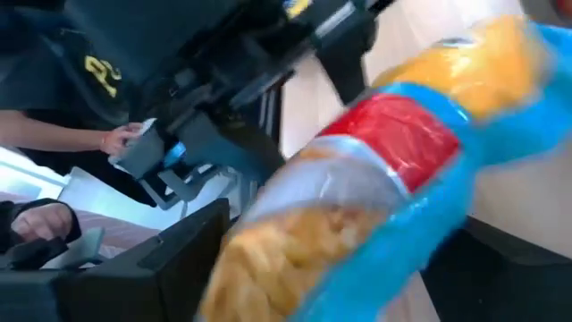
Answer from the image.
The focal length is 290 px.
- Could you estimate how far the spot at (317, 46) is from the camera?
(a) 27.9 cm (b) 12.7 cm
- b
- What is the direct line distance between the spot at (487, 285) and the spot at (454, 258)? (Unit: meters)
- 0.011 m
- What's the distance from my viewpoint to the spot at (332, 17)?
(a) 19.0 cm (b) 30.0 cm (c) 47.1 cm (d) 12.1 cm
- d
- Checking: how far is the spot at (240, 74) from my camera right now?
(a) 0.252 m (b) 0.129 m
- b
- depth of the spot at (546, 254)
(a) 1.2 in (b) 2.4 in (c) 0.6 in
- b
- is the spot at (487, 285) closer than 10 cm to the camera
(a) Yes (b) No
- a
